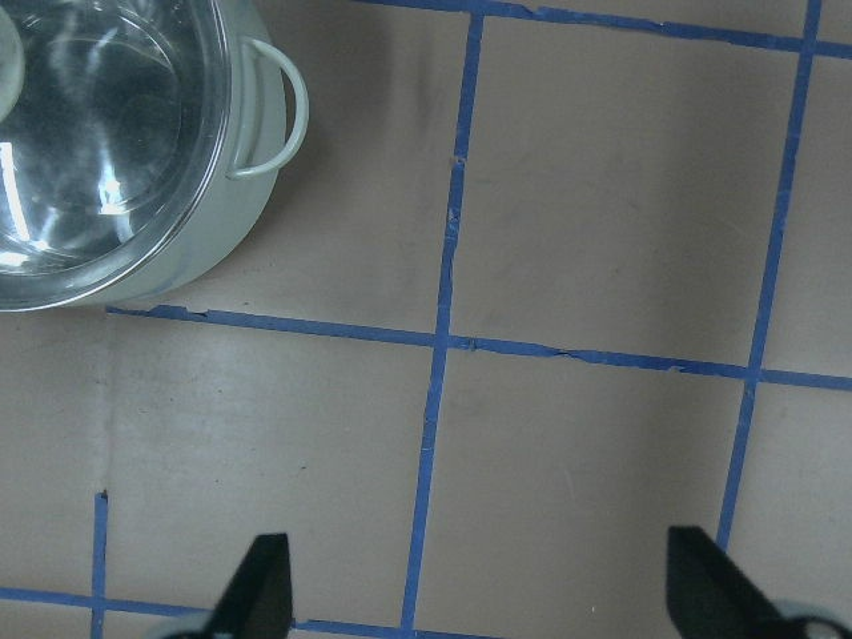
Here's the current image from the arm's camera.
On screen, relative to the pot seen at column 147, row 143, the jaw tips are lower.
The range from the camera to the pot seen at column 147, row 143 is 39.7 centimeters.
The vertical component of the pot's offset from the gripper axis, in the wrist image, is 14.4 centimeters up.
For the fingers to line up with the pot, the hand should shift 19.3 centimeters to the left.
